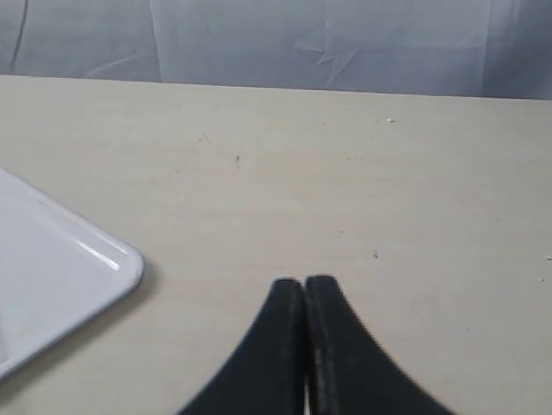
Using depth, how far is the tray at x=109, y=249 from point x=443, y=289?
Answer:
24.0 cm
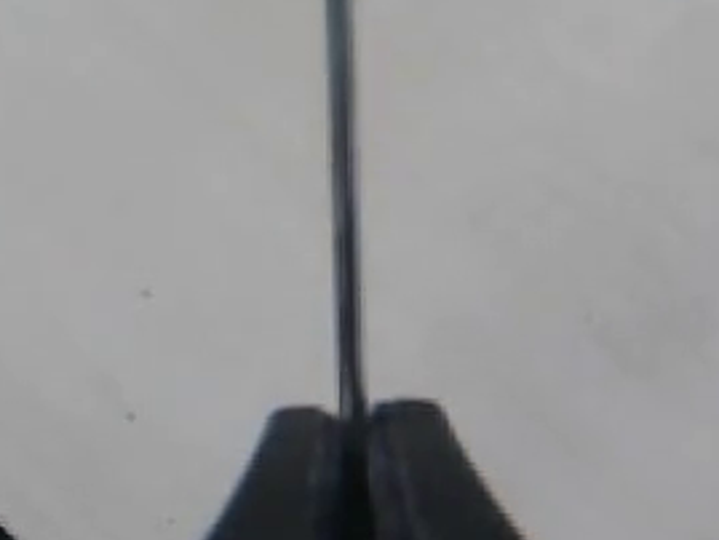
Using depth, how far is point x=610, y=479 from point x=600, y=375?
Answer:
1.8 cm
